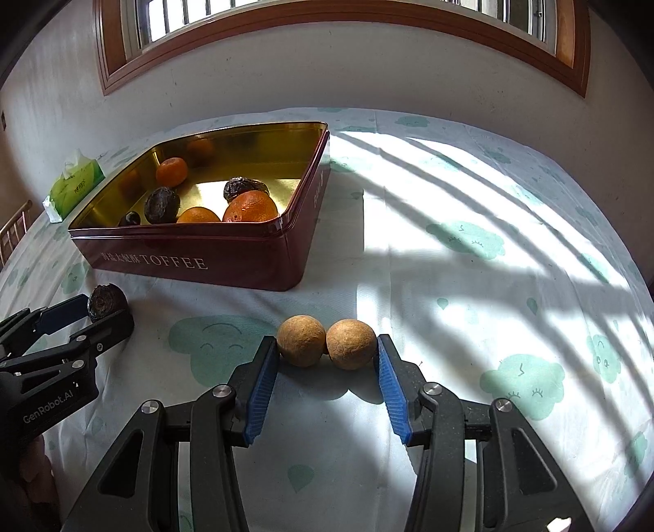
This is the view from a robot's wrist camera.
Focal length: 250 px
1. i need the depth for pixel (125, 391)
4.1 inches
2. Tell me how far into the scene pixel (436, 411) sits, measured from the camera.
2.5 inches
3. Please report how much more distance separates the camera from pixel (337, 104) than from pixel (115, 351).
15.3 inches
4. depth of pixel (413, 212)
7.8 inches
5. Depth of pixel (300, 93) from the viewer?
19.6 inches
6. What's the depth to pixel (370, 404)?
4.2 inches
